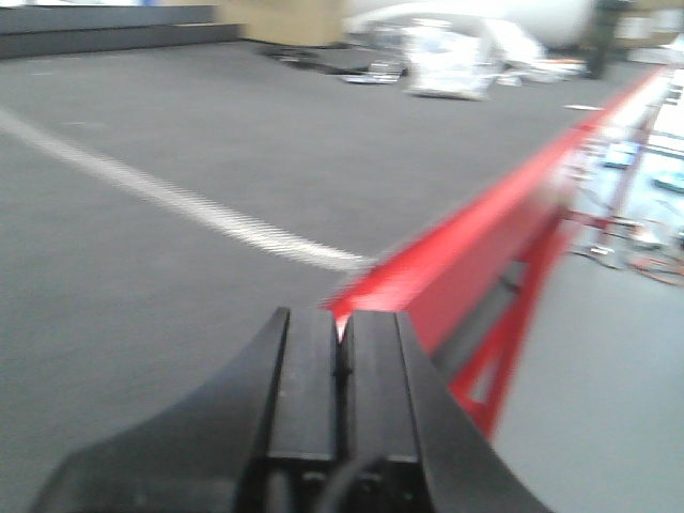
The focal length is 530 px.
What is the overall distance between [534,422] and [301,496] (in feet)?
5.011

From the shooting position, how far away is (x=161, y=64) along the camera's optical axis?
1.030 meters

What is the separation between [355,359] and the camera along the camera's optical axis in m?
0.099

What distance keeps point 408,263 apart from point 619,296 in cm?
197.5

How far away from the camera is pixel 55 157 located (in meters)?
0.538

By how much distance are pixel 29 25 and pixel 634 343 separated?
75.11 inches

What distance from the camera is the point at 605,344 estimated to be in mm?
1761

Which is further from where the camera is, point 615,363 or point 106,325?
point 615,363

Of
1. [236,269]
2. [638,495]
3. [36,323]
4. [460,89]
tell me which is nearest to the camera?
[36,323]

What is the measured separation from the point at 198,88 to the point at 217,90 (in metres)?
0.033

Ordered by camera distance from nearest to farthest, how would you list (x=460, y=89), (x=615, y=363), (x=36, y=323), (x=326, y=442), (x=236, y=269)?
(x=326, y=442) < (x=36, y=323) < (x=236, y=269) < (x=460, y=89) < (x=615, y=363)

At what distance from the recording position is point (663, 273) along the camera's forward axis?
2.252 m

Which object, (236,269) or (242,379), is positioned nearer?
(242,379)

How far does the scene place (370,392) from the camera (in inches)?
3.53

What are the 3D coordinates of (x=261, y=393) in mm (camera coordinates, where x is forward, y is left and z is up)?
(85, 11, -26)

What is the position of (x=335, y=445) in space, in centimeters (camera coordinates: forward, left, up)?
(7.9, -0.1, -3.2)

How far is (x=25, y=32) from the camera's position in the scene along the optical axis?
0.937 metres

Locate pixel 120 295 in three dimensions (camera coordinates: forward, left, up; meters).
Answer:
(0.329, 0.131, -0.040)

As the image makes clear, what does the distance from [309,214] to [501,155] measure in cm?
32.4

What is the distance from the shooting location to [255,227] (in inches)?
16.98

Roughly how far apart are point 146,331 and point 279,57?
1029 millimetres

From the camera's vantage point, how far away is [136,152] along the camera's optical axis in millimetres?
576

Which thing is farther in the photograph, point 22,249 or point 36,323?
point 22,249
